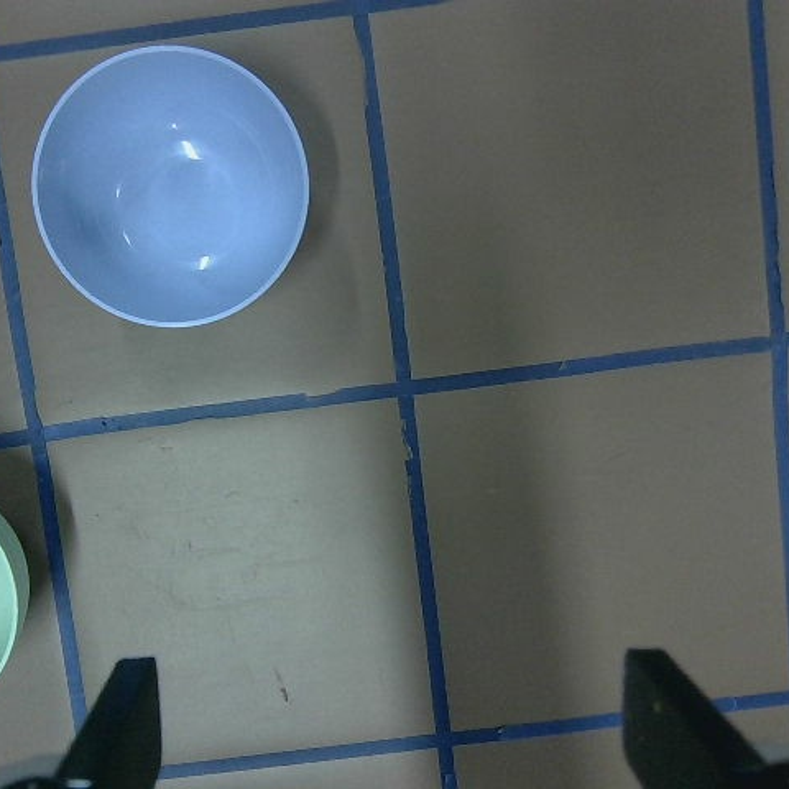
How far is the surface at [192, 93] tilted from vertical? 29 deg
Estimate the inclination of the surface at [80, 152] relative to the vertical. 24 deg
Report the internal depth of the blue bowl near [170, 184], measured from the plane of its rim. 2.3 inches
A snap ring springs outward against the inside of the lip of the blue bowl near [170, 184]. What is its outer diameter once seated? 5.5 inches
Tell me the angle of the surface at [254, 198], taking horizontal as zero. 40 deg
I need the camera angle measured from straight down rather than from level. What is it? 7 deg
